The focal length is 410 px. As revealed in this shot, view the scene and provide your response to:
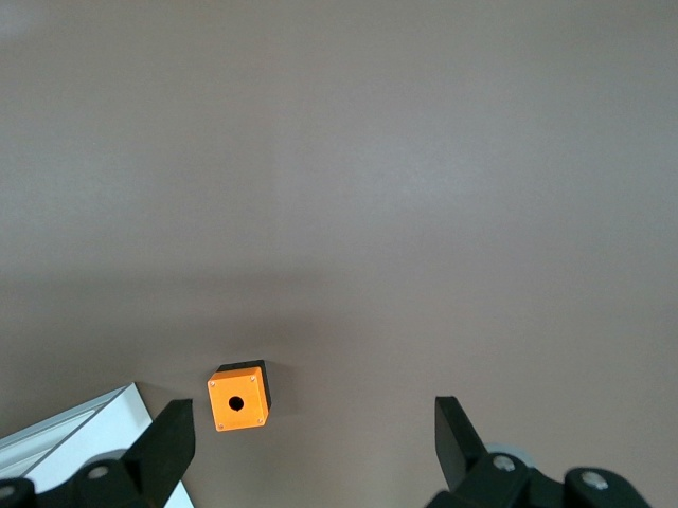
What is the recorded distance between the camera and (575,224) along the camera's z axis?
608 mm

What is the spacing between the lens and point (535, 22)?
0.58m

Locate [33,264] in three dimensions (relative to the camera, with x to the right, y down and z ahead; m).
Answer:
(-0.476, 0.013, 0.627)

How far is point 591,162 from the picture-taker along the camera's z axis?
23.56 inches

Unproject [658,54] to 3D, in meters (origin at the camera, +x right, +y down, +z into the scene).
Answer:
(0.452, -0.288, 0.581)

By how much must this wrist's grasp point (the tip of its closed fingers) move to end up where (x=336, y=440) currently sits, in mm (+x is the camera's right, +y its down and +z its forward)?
(3, 235, 486)

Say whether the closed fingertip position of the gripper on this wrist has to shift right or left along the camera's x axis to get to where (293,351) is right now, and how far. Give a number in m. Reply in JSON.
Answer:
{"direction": "left", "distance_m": 0.063}

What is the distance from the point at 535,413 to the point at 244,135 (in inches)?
24.37

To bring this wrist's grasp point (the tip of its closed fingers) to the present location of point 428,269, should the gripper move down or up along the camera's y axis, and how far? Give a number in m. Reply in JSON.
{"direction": "up", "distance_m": 0.039}

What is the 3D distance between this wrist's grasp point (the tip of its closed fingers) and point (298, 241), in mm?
464

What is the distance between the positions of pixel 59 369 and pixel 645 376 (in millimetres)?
919

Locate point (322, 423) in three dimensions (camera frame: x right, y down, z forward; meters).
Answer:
(-0.030, 0.266, 0.647)

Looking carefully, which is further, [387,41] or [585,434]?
[585,434]

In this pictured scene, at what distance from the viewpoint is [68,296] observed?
0.63 metres

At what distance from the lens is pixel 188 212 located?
616 millimetres

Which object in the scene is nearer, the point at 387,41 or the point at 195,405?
the point at 387,41

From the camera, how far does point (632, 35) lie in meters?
0.58

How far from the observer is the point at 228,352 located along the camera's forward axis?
637mm

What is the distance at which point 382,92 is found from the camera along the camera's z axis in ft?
1.95

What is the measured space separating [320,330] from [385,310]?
104 mm

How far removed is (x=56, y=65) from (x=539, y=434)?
0.93 meters

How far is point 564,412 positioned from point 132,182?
2.473ft

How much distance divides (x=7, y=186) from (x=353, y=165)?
1.718ft

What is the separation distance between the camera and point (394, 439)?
64.8 cm

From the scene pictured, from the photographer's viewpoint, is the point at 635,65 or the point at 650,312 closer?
the point at 635,65
